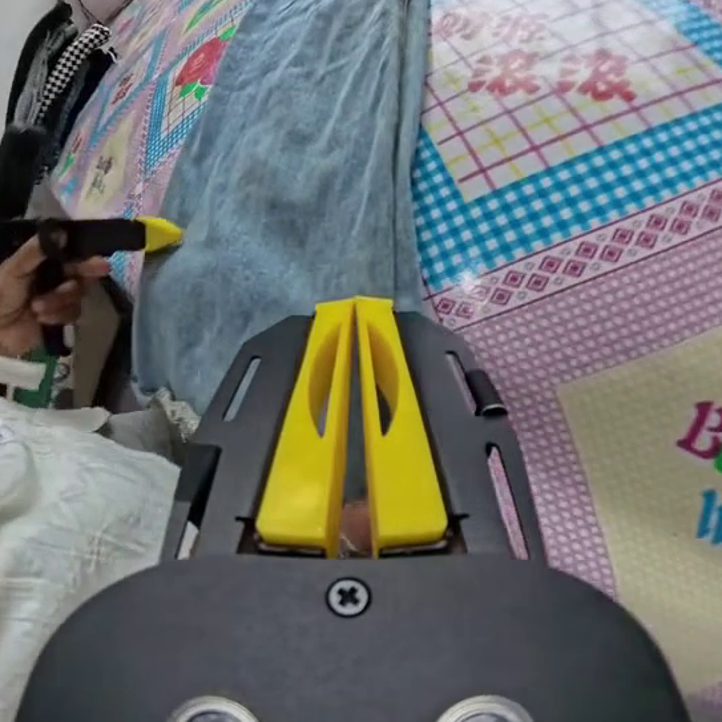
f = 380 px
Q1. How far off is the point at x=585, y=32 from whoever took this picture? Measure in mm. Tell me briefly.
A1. The point at x=585, y=32 sits 143 millimeters from the camera.

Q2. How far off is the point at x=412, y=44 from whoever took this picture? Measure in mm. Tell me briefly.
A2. The point at x=412, y=44 sits 200 millimeters from the camera.

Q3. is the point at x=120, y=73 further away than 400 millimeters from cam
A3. yes

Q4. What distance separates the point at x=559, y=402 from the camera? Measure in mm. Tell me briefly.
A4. The camera sees the point at x=559, y=402 at a depth of 150 millimeters.

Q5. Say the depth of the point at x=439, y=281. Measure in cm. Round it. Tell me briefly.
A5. Along the camera's viewing axis, the point at x=439, y=281 is 18 centimeters out.

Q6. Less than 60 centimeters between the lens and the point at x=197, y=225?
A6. yes

